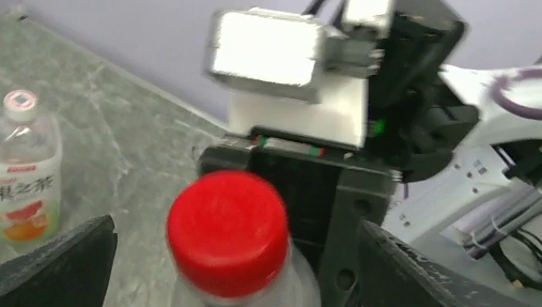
point x=228, y=246 depth estimate (inches) = 4.4
farther object (point x=528, y=248 | point x=43, y=139) = point x=528, y=248
point x=492, y=216 or point x=18, y=202 in front = point x=18, y=202
farther target (point x=470, y=54, point x=378, y=105) = point x=470, y=54
